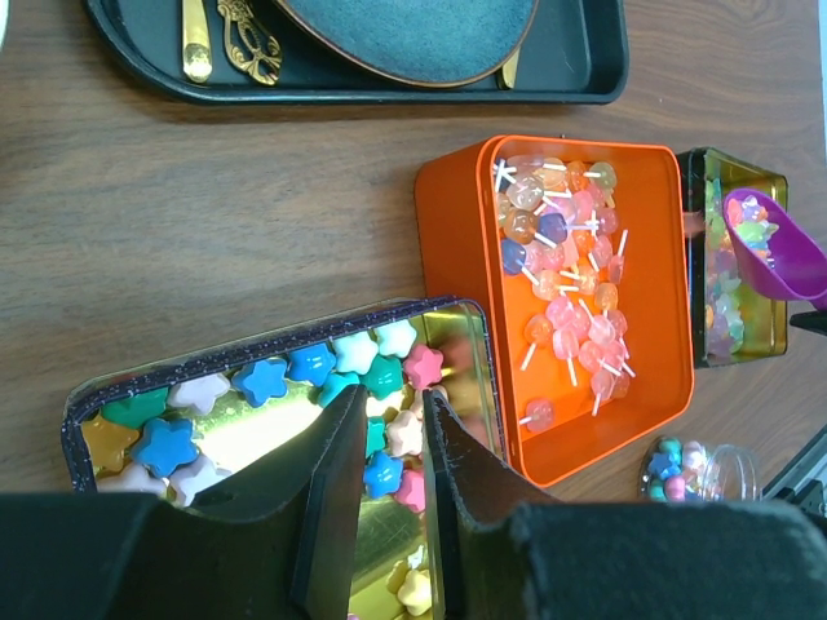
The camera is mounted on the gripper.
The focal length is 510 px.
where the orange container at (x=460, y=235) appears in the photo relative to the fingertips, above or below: above
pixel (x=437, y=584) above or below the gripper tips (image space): below
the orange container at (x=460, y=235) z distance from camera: 256 millimeters
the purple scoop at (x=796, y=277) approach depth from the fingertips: 210 millimeters
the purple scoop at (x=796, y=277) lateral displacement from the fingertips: right by 315 millimeters
